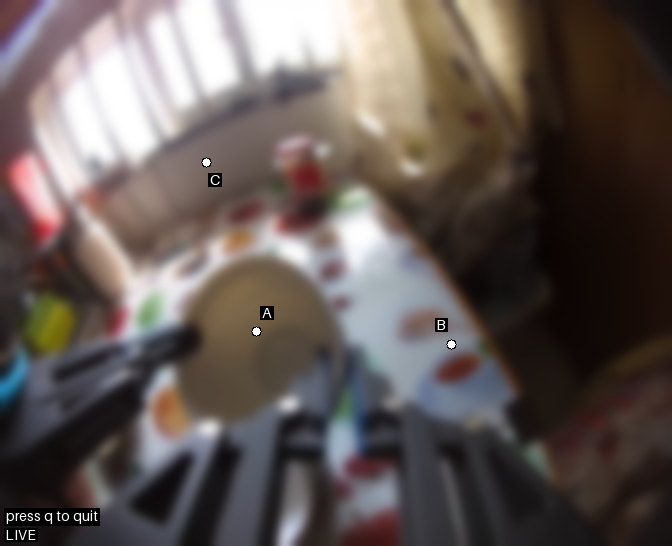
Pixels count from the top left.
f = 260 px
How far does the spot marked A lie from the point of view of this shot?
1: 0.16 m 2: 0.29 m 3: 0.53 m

1

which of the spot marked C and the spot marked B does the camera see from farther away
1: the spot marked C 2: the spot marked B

1

